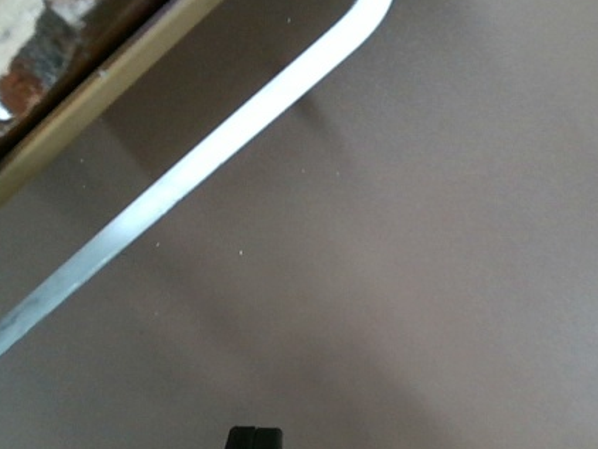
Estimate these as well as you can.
Q1. Report the depth value at the handle at x=159, y=206. Round it.
A1. 14 cm.

Q2. how far the spot at pixel x=152, y=34 from the handle at x=159, y=206
Round it.
A2. 4 cm.

Q3. Next: the spot at pixel x=498, y=390 or the spot at pixel x=44, y=71, which is closer to the camera?
A3. The spot at pixel x=44, y=71.

Q4. Compute the depth of the spot at pixel x=309, y=142 in camera coordinates. Round it.
A4. 28 cm.

